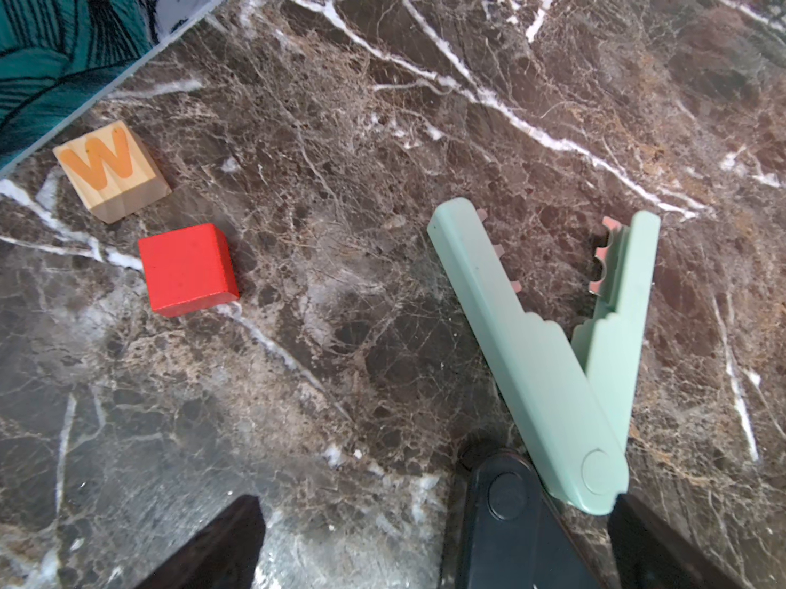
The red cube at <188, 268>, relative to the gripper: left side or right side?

left

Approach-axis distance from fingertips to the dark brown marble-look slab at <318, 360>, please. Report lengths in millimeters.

about 75 mm

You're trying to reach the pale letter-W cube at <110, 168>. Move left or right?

left

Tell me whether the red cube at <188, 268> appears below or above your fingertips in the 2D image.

above

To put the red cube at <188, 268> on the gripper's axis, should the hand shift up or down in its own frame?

up

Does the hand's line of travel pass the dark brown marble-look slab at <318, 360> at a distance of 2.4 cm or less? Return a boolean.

false

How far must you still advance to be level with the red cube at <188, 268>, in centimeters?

about 7.8 cm

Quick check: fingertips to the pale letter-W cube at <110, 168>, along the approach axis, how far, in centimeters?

about 9.9 cm

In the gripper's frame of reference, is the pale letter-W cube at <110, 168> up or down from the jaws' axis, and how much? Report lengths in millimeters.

up 69 mm

